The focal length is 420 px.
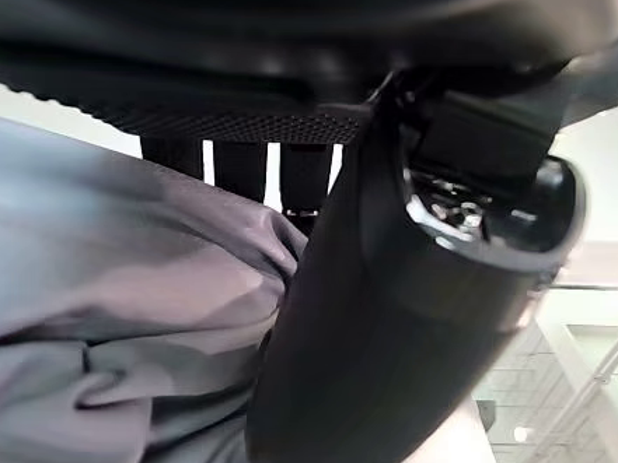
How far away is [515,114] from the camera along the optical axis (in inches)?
2.50

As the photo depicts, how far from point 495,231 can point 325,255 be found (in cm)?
2.8

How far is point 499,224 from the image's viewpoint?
0.07 meters

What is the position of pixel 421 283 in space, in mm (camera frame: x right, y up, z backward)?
(17, -8, -64)

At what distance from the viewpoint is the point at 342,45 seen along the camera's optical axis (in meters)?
0.06

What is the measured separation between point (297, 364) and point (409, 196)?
1.53 inches

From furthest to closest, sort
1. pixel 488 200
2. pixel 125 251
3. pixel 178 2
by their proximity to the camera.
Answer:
pixel 125 251 → pixel 488 200 → pixel 178 2

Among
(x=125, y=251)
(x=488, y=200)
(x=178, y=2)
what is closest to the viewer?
(x=178, y=2)

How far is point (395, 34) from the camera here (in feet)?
0.18

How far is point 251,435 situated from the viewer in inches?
3.69

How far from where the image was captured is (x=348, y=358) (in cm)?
7.4

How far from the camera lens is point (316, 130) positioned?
91mm

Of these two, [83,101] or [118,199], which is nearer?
[83,101]

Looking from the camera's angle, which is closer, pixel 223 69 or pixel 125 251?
pixel 223 69

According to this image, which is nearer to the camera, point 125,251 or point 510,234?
point 510,234

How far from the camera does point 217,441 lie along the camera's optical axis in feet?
0.32

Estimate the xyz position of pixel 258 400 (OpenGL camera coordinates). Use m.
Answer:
(-0.011, -0.036, -0.092)

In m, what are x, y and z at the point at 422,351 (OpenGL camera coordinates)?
(0.019, -0.020, -0.072)

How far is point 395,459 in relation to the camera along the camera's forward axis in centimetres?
8.9

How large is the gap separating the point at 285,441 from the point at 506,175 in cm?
6.7

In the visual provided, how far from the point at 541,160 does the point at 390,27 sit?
33 millimetres
